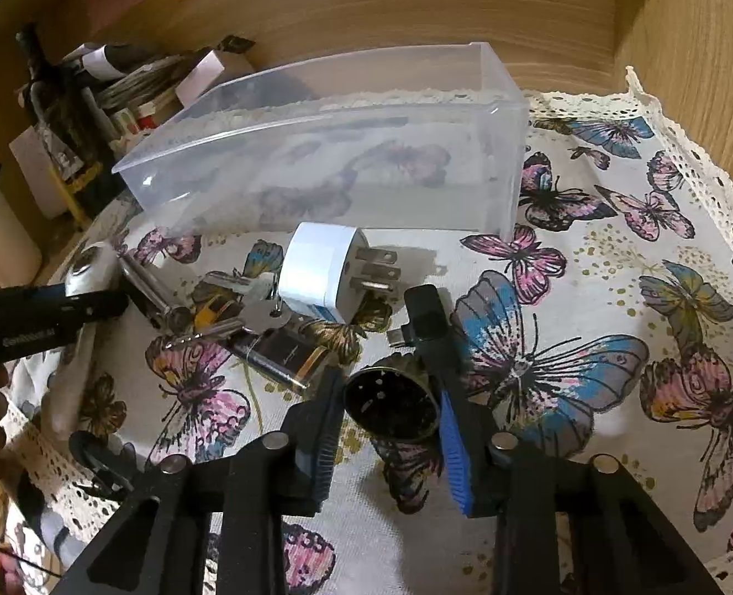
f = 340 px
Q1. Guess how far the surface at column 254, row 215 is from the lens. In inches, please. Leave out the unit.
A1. 7.8

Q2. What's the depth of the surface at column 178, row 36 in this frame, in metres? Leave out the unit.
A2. 0.299

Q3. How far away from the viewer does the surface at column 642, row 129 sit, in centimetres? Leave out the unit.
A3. 20.1

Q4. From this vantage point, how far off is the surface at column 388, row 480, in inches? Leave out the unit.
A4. 4.2

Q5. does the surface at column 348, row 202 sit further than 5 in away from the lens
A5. yes

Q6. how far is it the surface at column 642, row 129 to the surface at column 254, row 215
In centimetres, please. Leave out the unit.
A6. 32.9

